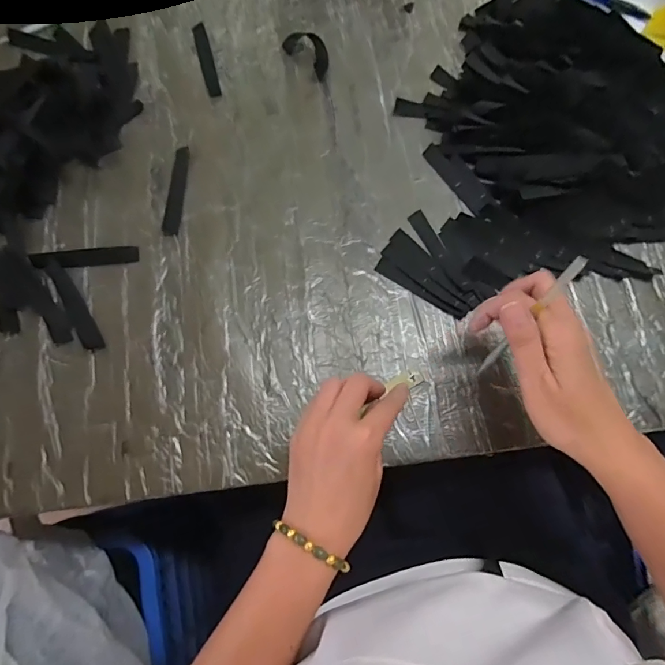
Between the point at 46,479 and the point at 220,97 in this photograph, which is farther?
the point at 220,97

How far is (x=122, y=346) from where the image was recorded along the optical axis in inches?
15.06

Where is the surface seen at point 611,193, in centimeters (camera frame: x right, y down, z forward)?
(25.6, -12.8, 41.0)

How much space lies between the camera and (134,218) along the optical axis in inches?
16.34

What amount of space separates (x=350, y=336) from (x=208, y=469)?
6.36 inches

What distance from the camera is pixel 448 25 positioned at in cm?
48.5

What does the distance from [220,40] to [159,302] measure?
0.972ft

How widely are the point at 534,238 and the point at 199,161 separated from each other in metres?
0.328

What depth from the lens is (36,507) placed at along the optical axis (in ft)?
1.142

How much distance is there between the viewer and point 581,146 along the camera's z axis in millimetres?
415

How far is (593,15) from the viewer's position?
45.1 cm

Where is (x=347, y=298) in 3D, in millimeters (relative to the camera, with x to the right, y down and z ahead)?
(14, -31, 405)

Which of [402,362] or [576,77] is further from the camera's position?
[576,77]

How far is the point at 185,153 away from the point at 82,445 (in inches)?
11.14

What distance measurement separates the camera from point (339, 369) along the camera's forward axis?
386 mm

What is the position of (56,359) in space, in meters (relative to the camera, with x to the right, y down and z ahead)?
(-0.234, 0.023, 0.377)

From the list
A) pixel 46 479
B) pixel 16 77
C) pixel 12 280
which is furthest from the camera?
pixel 16 77

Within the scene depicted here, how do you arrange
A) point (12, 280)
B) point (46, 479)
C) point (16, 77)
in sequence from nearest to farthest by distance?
point (46, 479)
point (12, 280)
point (16, 77)

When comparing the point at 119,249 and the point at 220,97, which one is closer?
the point at 119,249

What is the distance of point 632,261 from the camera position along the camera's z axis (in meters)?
0.417

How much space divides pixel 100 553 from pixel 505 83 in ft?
2.134

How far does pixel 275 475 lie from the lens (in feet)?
1.183

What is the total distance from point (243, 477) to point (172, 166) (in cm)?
29.9
